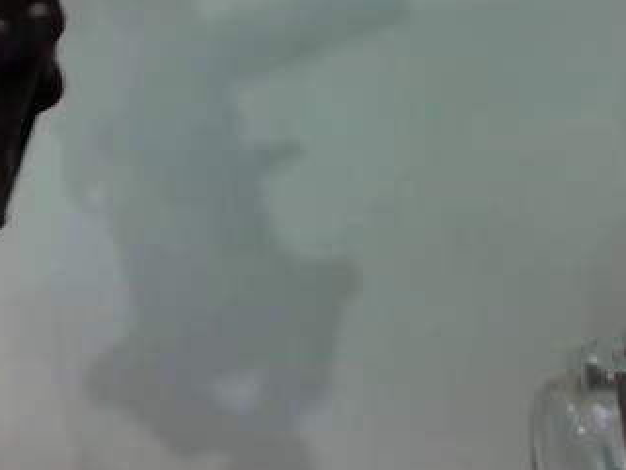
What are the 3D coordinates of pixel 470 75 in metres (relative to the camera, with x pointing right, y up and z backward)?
(0.062, 0.062, -0.455)

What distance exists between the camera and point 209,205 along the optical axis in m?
0.434

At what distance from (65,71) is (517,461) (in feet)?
0.822

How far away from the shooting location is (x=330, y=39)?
1.571 ft

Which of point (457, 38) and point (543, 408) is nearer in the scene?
point (543, 408)

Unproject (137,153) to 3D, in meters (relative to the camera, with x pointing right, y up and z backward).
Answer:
(-0.067, 0.032, -0.456)

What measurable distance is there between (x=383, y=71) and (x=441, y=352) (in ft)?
0.431

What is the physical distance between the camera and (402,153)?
436mm

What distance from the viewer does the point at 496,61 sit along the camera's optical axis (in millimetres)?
457

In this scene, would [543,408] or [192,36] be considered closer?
[543,408]

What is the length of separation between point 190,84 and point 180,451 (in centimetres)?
16.2

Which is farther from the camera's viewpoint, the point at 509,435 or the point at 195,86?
the point at 195,86

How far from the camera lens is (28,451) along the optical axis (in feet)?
1.257

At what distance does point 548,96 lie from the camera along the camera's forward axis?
1.449 feet

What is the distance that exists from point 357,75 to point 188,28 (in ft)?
0.265

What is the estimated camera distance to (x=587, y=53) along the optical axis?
452 mm

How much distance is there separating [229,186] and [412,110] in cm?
7.6

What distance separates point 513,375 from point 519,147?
96 millimetres

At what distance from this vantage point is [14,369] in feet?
1.321

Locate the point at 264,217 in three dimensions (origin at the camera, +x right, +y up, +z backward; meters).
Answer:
(-0.018, 0.006, -0.427)

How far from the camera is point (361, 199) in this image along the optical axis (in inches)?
16.74
